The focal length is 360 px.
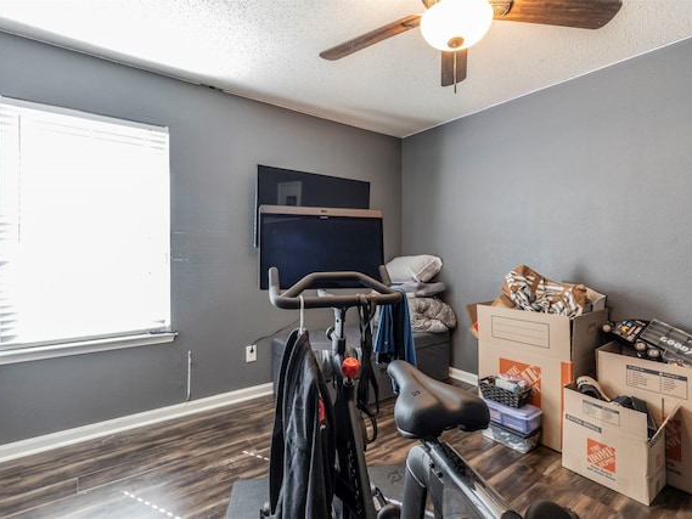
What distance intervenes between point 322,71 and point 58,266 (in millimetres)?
2011

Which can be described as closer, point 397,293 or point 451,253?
point 397,293

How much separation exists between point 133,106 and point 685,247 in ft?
11.3

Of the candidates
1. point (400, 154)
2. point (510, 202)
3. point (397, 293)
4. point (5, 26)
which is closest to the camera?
point (397, 293)

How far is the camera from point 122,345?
2301 mm

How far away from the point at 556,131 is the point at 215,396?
3155 millimetres

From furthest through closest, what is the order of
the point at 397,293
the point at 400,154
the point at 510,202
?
the point at 400,154 > the point at 510,202 > the point at 397,293

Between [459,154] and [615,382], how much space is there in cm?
212

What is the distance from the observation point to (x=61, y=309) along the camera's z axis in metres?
2.14

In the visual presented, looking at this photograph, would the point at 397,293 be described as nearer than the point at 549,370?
Yes

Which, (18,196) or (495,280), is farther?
(495,280)

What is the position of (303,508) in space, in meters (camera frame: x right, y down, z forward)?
(-0.11, 0.68, 0.98)

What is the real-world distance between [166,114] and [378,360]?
87.5 inches

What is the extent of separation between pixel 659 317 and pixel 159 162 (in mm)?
3318

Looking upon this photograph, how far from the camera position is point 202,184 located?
8.50ft

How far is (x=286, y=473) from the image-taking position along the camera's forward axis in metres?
1.08

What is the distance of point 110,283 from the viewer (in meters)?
2.28

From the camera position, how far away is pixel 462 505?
3.16 ft

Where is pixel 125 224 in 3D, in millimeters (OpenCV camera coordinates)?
(-1408, -226, 2326)

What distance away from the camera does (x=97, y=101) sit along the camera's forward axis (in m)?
2.22

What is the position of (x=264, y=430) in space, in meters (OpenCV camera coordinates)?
(-0.52, 1.11, 2.33)

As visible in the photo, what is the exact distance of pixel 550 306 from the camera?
7.09 feet

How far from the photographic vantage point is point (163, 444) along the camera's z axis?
85.4 inches
